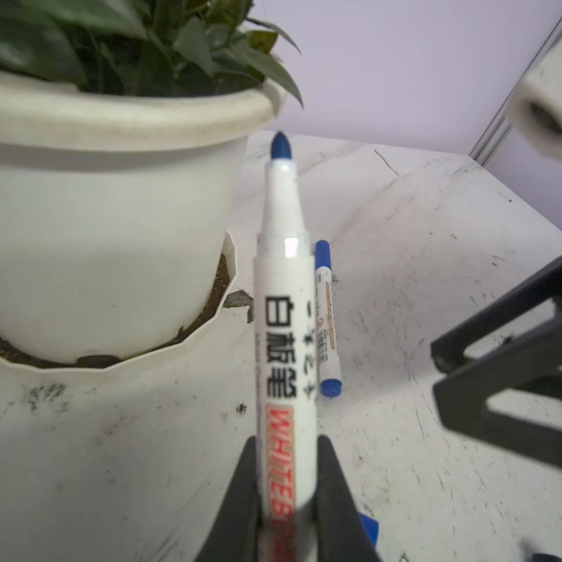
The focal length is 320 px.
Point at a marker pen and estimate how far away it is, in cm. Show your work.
Pixel: (290, 338)
Endpoints: (255, 347), (315, 346)
Span in pixels = sqrt((315 - 255)^2 + (347 - 346)^2) = 60 px
Physical span ≈ 1.1 cm
Depth = focal length * physical span / span in pixels = 320 * 1.1 / 60 = 5.9 cm
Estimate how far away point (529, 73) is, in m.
0.114
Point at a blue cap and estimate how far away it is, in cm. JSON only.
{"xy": [331, 387], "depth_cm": 19.6}
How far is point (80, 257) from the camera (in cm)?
11.4
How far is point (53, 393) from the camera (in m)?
0.160
